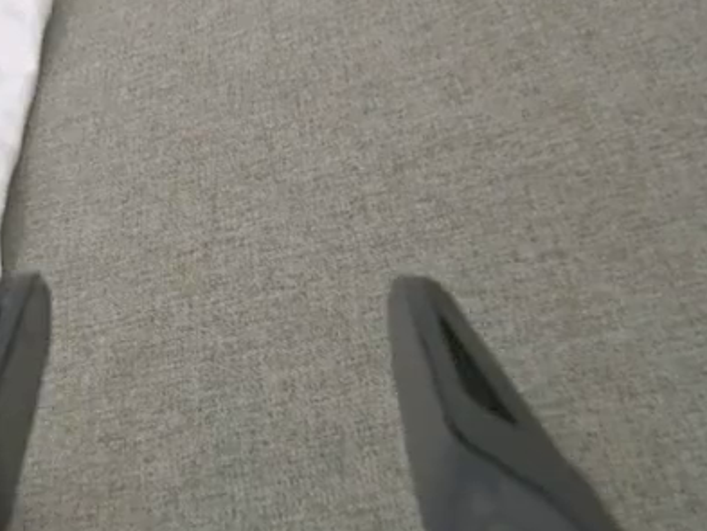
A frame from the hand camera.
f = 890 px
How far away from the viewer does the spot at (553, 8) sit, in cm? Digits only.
23.9
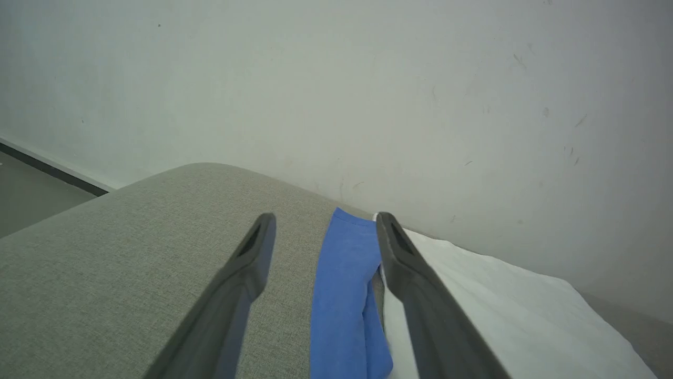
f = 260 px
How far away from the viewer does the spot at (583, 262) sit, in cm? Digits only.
51.3
